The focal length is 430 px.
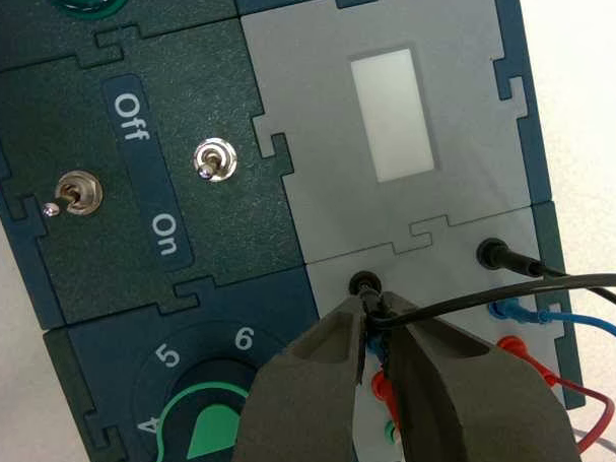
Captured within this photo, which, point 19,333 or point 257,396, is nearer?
point 257,396

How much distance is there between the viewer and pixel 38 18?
6.54 inches

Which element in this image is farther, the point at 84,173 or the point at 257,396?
the point at 84,173

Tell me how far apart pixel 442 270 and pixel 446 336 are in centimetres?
8.7

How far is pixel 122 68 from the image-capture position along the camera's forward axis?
16.8cm

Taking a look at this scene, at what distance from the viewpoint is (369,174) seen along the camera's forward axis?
0.17 m

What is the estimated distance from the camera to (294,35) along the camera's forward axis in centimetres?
16.7

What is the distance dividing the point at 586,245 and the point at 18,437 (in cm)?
38.0

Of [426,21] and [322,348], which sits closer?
[322,348]

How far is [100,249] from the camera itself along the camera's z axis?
0.581 ft

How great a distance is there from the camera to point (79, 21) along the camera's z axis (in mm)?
166

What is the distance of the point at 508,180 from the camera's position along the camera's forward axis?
174 millimetres

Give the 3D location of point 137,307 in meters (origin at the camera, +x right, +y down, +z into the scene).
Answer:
(-0.068, 0.031, 0.180)

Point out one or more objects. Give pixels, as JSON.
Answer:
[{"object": "black wire", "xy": [530, 290]}]

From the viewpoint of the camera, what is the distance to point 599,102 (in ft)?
0.82

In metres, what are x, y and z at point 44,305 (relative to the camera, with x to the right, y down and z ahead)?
(-0.105, 0.030, 0.181)

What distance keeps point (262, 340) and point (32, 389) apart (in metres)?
0.18

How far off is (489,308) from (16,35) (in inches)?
8.37
